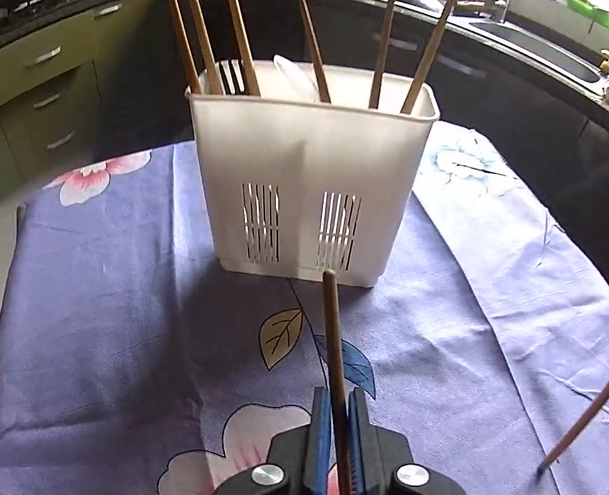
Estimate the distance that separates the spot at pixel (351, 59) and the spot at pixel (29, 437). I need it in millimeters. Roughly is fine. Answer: 1067
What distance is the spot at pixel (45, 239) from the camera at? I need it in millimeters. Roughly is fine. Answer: 344
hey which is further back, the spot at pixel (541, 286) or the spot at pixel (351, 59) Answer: spot at pixel (351, 59)
